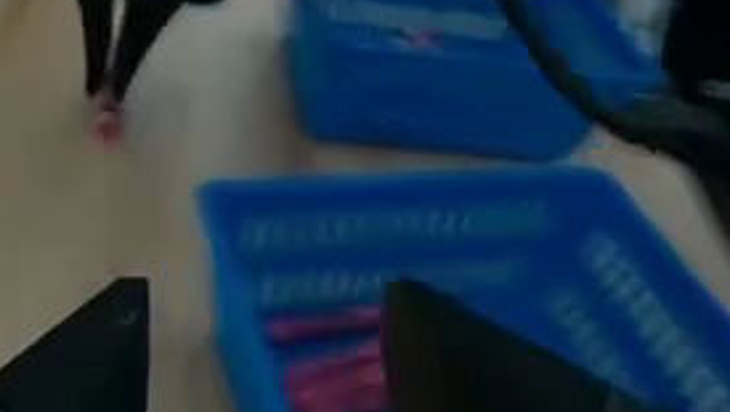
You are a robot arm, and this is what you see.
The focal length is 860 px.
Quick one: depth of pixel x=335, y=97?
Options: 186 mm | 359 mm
359 mm
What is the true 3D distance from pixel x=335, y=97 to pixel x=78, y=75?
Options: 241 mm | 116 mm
116 mm
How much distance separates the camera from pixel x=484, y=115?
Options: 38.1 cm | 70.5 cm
38.1 cm
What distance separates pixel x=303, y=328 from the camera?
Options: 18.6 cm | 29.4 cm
29.4 cm
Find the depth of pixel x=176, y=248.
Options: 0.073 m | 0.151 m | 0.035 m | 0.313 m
0.313 m
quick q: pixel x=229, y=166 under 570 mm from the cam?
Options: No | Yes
Yes
